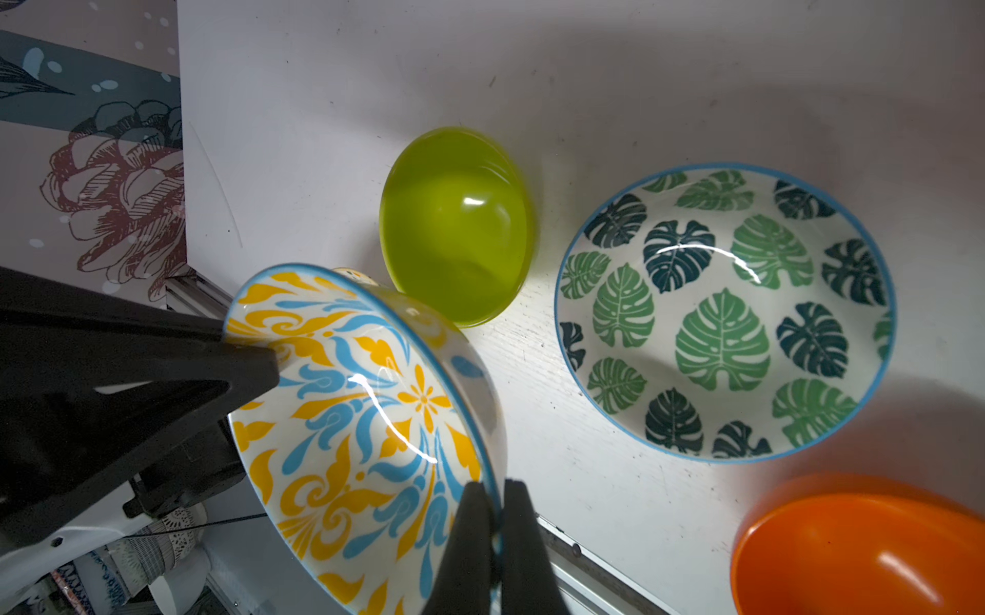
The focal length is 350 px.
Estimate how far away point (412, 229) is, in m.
0.232
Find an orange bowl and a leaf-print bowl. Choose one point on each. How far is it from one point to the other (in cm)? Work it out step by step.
Orange bowl: pixel (863, 554), depth ≈ 17.6 cm
Leaf-print bowl: pixel (724, 314), depth ≈ 17.9 cm
Difference in the image plane ≈ 13.4 cm
Depth difference = 17.9 - 17.6 = 0.3 cm
Total distance = √(difference in the image plane² + depth difference²) = √(13.4² + 0.3²) = 13.4 cm
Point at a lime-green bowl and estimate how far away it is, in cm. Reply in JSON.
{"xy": [455, 222], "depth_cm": 24.3}
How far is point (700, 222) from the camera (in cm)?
17.2
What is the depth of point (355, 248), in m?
0.324
